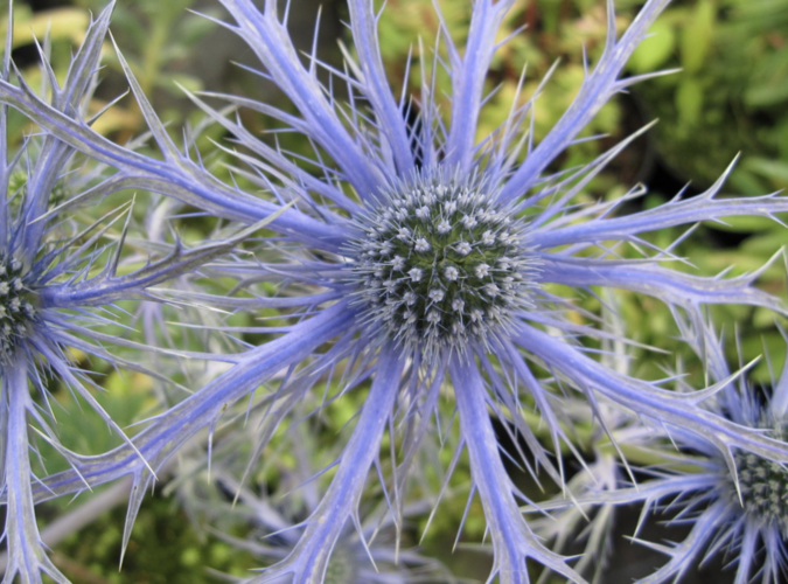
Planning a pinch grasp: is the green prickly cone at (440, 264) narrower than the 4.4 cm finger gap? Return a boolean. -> true
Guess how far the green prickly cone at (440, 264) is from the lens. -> It's roughly 87 mm from the lens.
